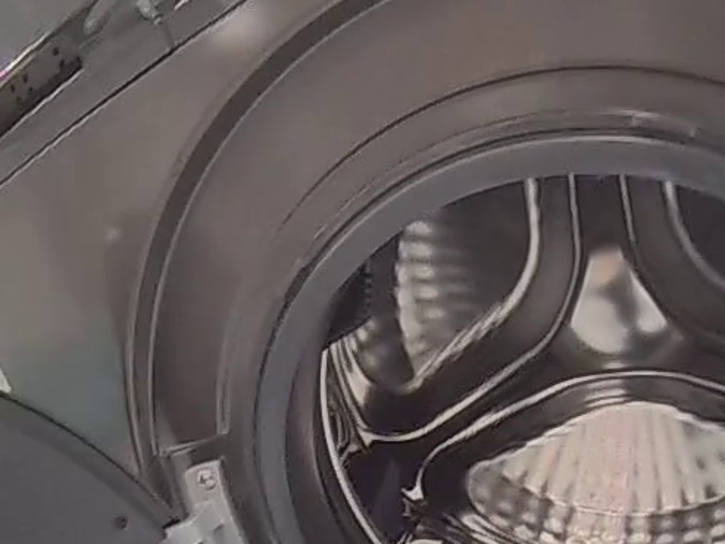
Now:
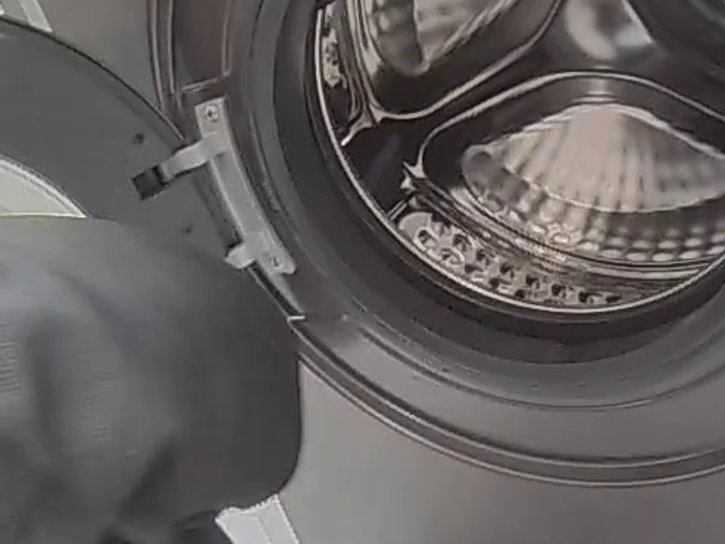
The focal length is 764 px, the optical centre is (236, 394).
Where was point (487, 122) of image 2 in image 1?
[495, 437]
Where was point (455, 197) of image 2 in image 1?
[464, 522]
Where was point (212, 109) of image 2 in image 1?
[205, 474]
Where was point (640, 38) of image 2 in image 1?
[655, 323]
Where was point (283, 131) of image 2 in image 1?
[296, 498]
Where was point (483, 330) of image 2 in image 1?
out of view
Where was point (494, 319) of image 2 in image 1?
out of view
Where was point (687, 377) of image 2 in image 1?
out of view
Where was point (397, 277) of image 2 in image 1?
out of view
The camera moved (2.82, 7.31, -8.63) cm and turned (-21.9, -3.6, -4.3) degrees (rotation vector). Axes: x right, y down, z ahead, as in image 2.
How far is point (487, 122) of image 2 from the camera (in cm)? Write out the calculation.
In image 1: (495, 437)
Lens distortion: too large to triangulate
Estimated depth ≈ 67.0 cm
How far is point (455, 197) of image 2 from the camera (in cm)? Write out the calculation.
In image 1: (464, 522)
Lens distortion: too large to triangulate
Estimated depth ≈ 72.2 cm
